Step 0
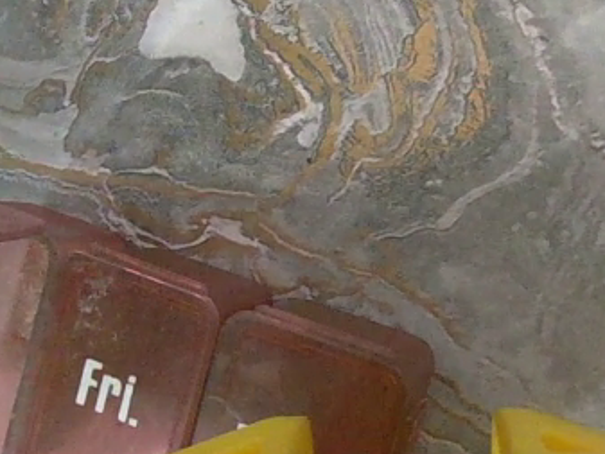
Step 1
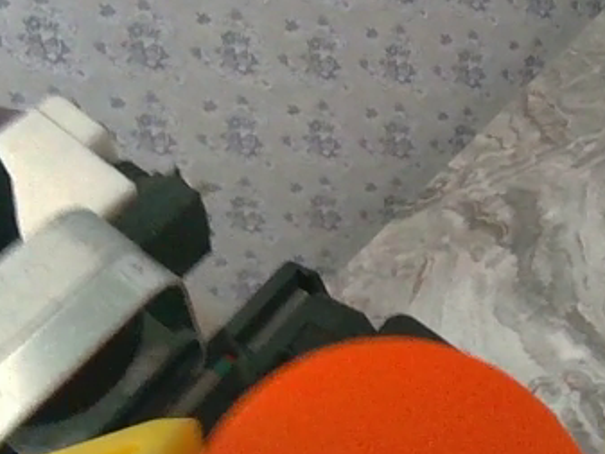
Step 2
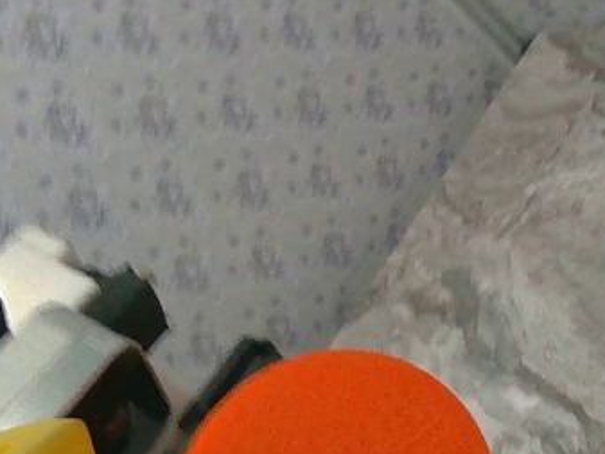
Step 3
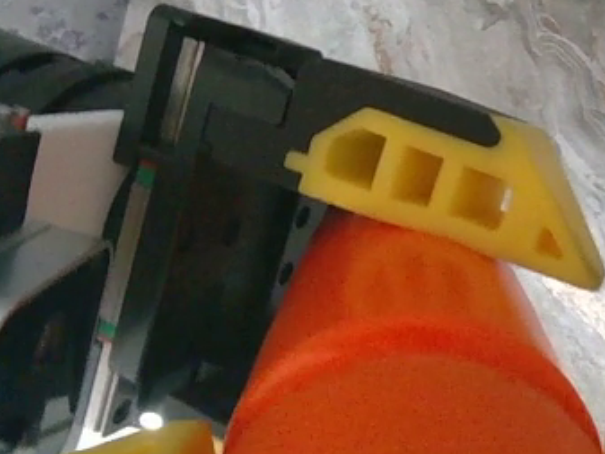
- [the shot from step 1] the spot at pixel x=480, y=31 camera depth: 75.8 cm
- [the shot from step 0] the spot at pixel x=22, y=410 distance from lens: 11.3 cm
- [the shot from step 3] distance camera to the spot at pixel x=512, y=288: 11.4 cm
